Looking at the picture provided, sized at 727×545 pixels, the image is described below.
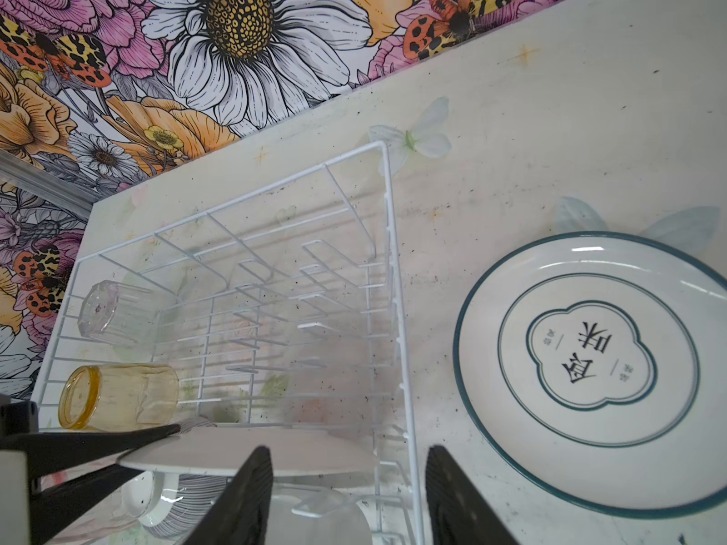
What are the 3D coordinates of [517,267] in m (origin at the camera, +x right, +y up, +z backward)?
(0.126, 0.003, -0.260)

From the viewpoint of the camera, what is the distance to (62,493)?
140 mm

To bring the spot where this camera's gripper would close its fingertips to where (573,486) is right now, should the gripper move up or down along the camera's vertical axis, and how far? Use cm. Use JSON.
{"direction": "down", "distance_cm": 7.6}

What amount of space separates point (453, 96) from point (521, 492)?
385 mm

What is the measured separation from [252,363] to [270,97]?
392mm

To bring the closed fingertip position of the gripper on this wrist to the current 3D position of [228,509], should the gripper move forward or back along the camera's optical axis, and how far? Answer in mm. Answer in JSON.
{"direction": "back", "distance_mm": 28}

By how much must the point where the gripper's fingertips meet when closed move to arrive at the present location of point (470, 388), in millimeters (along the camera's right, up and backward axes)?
(90, -31, -150)

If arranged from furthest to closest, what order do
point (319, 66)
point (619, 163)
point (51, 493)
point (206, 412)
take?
point (319, 66) → point (206, 412) → point (619, 163) → point (51, 493)

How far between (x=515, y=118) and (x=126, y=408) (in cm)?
51.0

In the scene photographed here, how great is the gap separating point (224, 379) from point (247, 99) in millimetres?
410

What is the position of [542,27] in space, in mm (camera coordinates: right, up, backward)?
(198, 254, -365)

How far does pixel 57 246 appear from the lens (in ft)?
2.241

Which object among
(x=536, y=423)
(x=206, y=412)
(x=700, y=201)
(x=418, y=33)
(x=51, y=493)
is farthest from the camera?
(x=418, y=33)

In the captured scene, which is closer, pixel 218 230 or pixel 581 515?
pixel 581 515

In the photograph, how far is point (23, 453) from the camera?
0.133 metres

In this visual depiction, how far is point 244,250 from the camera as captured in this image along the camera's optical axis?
0.442 metres

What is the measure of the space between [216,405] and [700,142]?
0.534 meters

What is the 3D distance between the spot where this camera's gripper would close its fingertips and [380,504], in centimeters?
22.1

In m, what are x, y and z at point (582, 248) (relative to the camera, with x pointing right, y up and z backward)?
(0.168, 0.017, -0.246)

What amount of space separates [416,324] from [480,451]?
11.4 cm

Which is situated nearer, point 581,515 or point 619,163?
point 581,515

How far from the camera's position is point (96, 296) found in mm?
360

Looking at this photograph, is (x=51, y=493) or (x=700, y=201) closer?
(x=51, y=493)

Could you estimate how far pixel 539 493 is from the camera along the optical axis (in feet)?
0.739

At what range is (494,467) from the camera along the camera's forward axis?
241mm

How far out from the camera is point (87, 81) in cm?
47.2

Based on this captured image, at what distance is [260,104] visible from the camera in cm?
51.0
